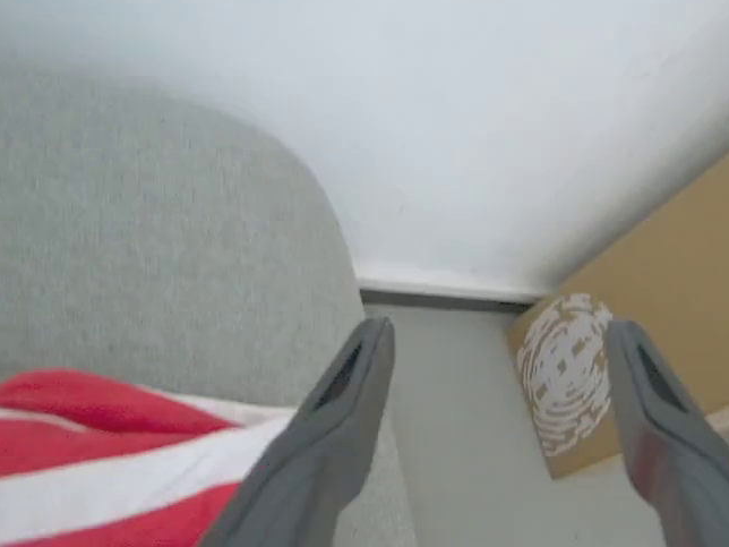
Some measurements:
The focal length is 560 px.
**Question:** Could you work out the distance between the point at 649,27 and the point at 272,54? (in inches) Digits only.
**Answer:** 12.8

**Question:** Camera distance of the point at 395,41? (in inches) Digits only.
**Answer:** 18.0

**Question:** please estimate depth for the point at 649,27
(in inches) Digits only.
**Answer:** 17.6

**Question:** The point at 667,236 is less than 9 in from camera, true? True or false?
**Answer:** False.

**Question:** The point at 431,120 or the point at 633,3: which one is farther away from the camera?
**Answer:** point at 431,120

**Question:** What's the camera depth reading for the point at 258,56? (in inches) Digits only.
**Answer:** 18.6

